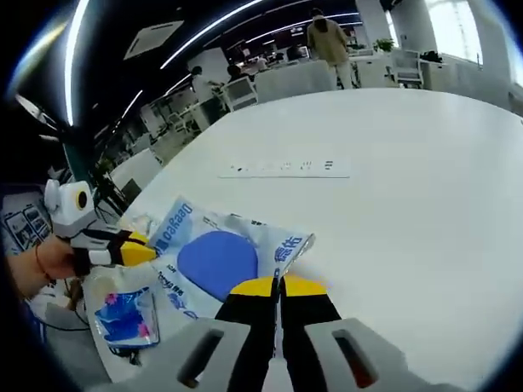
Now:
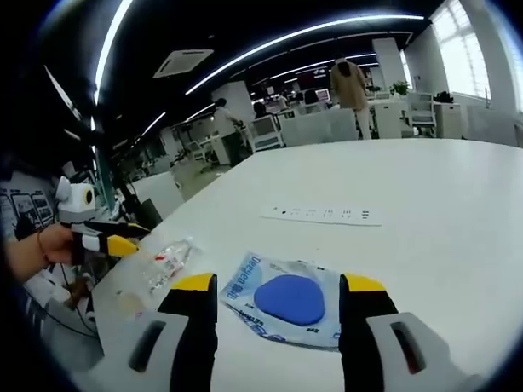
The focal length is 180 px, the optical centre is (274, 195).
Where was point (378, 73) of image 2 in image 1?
[362, 32]
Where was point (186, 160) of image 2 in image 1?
[169, 134]
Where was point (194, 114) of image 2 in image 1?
[172, 87]
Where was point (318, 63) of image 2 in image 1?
[297, 23]
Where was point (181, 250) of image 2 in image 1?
[142, 224]
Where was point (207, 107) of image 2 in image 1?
[184, 78]
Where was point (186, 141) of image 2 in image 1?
[167, 114]
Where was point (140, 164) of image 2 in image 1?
[124, 146]
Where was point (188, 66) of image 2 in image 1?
[159, 41]
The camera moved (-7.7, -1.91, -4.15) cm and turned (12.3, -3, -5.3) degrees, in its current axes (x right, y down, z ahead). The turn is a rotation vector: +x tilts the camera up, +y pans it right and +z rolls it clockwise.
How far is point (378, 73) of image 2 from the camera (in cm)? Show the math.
In image 1: (362, 32)
Lens distortion: too large to triangulate
Estimated depth ≈ 373.6 cm
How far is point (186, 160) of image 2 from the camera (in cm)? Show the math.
In image 1: (169, 134)
Lens distortion: too large to triangulate
Estimated depth ≈ 470.2 cm
